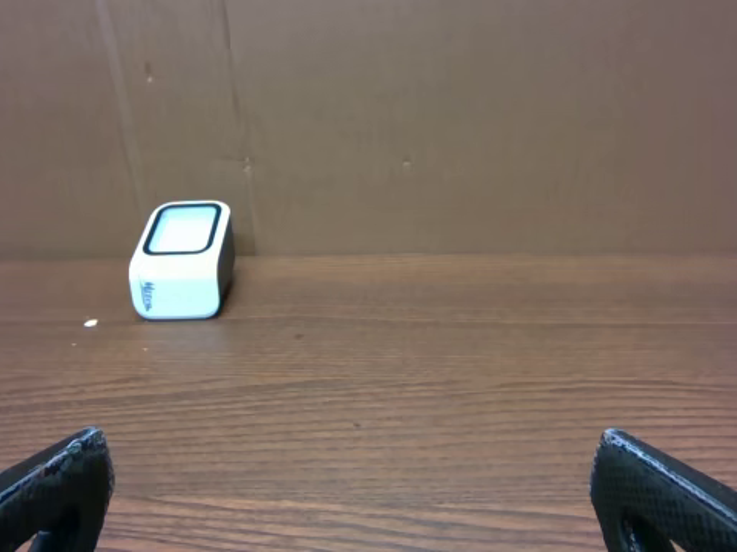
> From this vantage point, how far off is the brown cardboard wall at (478, 124)?
I'd say 0.571 meters.
> Is the spot at pixel (444, 275) more in the foreground than the scanner at (183, 262)? Write 1 for yes and 0 for no.
0
> How far away from the viewer does the spot at pixel (502, 244) sit?
Roughly 0.634 meters.
> Give me the depth of the spot at pixel (33, 184).
Maybe 0.631 meters.
> I want to know how far the spot at pixel (155, 154) is from the camera.
I'd say 0.604 meters.
> Tell me the distance between the camera and the spot at pixel (674, 172).
Maybe 0.583 meters.
> depth from camera for the spot at pixel (727, 115)
I'd say 0.553 meters.
